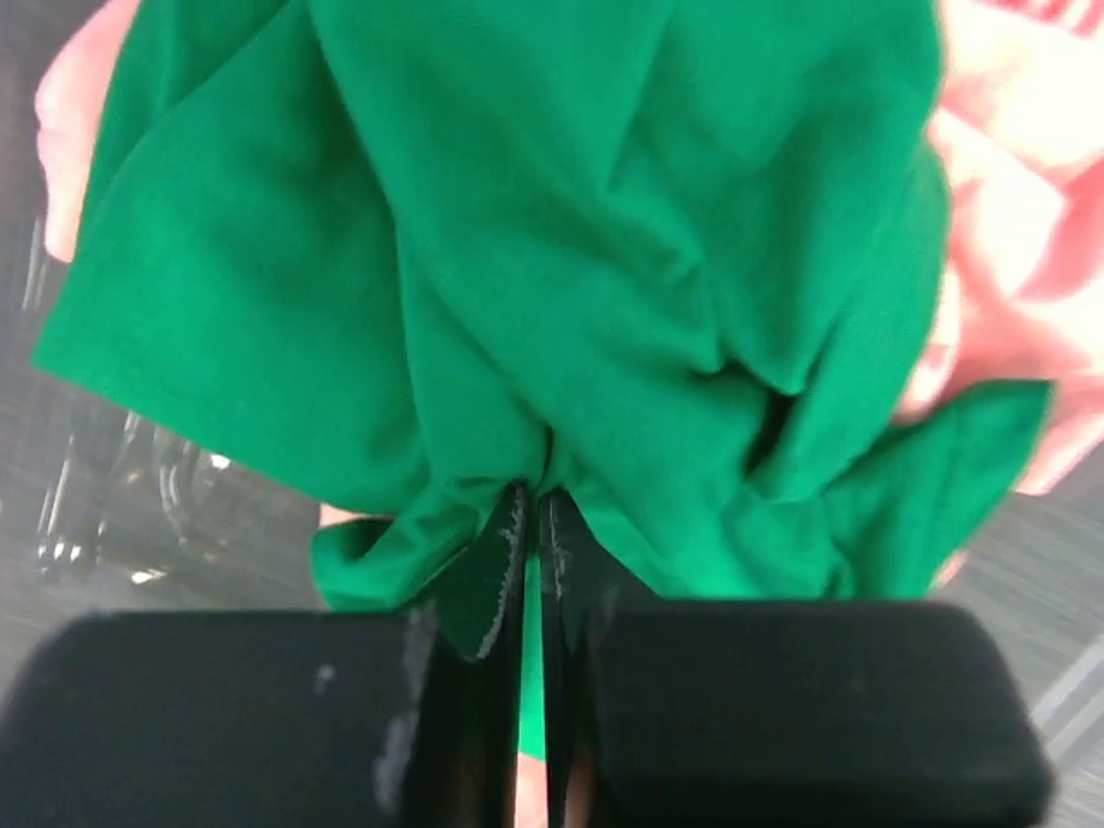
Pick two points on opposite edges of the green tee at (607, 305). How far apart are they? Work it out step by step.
True span ≈ 20.5 cm
Edge pixels: (57, 305), (935, 305)
Span in pixels = 935 - 57 = 878 px
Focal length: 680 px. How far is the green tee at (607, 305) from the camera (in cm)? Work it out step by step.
Depth = focal length × true span / span in pixels = 680 × 20.5 / 878 = 15.9 cm
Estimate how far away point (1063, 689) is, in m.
0.277
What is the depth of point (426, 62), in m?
0.137
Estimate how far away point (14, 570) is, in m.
0.236
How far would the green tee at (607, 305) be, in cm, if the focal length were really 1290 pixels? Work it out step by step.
Depth = focal length × true span / span in pixels = 1290 × 20.5 / 878 = 30.1 cm
